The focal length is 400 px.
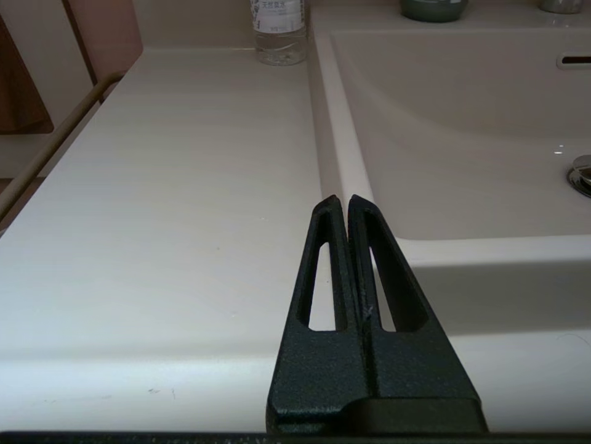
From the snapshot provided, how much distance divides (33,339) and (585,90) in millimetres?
571

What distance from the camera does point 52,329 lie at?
22.3 centimetres

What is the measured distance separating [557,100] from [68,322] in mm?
526

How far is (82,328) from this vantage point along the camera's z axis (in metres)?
0.22

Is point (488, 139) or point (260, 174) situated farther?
point (488, 139)

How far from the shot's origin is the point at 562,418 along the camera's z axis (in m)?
0.18

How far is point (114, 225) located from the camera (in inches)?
11.29

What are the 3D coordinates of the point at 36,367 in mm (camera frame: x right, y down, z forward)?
(-133, 75, 205)

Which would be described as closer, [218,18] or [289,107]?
[289,107]

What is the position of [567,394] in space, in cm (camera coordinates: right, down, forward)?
(13.4, 8.5, 18.7)

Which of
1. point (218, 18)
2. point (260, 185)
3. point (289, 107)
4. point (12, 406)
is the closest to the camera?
point (12, 406)

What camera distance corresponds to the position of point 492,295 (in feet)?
0.60

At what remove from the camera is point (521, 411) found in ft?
0.61

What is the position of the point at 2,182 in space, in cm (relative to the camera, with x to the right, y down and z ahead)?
(-51.0, -6.8, 70.3)

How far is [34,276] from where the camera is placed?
252mm

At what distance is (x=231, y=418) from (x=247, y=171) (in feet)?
0.66

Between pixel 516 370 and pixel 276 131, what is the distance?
0.920 ft

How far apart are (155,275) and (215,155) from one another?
13.8cm

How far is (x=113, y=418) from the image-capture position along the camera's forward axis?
186 millimetres

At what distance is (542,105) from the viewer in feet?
1.48

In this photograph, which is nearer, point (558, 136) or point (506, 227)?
point (506, 227)

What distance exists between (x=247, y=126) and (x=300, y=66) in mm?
160

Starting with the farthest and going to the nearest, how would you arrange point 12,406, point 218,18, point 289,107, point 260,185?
point 218,18 → point 289,107 → point 260,185 → point 12,406
